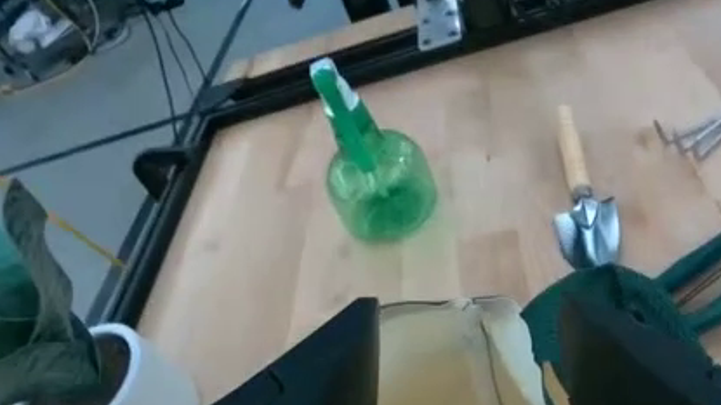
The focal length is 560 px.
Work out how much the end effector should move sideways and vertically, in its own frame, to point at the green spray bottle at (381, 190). Left 3.5 cm, then down 7.6 cm.
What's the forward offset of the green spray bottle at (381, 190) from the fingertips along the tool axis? 32.5 cm.
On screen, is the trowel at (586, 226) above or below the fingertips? Above.
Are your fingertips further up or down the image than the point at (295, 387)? Up.
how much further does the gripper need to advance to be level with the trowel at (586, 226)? 28.1 cm.
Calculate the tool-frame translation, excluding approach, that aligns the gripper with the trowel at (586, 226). Right 11.4 cm, then down 8.9 cm.
